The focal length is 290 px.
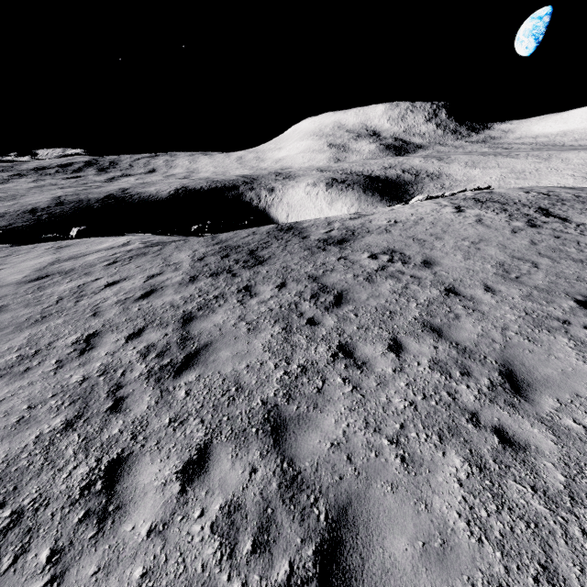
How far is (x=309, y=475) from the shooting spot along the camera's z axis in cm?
361

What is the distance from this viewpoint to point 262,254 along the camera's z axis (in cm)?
1205

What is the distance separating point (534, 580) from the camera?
8.61ft

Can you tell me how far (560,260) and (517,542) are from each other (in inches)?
403

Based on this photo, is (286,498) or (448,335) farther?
(448,335)

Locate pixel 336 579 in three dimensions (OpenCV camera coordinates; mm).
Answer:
(391, 2618, 2689)

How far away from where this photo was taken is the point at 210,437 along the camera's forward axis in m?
4.15

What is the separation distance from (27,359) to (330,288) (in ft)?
23.9

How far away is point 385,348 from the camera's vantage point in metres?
5.89

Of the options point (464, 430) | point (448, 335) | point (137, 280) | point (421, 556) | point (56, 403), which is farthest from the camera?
point (137, 280)

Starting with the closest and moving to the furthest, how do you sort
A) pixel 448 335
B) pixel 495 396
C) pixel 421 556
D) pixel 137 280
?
1. pixel 421 556
2. pixel 495 396
3. pixel 448 335
4. pixel 137 280

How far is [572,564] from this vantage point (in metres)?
2.70

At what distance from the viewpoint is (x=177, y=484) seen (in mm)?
3561

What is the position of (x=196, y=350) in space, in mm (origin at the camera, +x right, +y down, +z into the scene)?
(-2023, 1199, 6137)

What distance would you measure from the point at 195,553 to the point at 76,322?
22.3ft

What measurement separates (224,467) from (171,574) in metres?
1.10

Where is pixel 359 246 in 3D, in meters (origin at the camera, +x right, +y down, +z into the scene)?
(2.77, -2.00, 12.40)

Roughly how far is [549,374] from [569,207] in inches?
715

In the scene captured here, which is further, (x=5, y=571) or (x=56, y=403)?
(x=56, y=403)

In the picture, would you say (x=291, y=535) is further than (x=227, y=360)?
No

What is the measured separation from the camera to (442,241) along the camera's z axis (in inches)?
487

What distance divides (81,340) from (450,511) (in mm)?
7590

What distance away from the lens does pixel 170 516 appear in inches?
127
